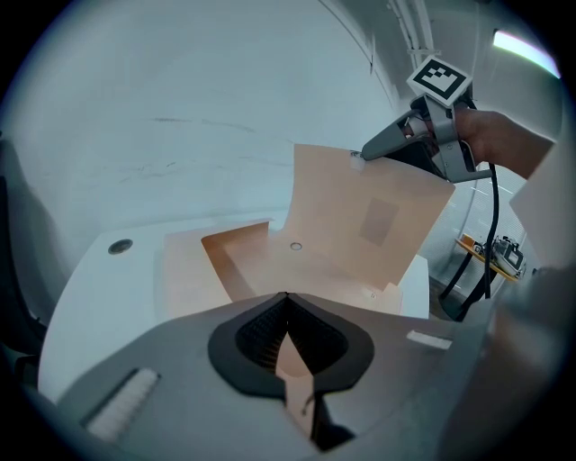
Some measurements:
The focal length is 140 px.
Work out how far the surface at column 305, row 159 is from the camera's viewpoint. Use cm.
~28.6 centimeters
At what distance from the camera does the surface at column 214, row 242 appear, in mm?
~250 millimeters
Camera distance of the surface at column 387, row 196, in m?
~0.192 meters
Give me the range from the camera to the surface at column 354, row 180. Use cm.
~22.5 centimeters
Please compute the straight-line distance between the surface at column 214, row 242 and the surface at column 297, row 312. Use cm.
~22.2 centimeters
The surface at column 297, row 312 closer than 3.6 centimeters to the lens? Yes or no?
No
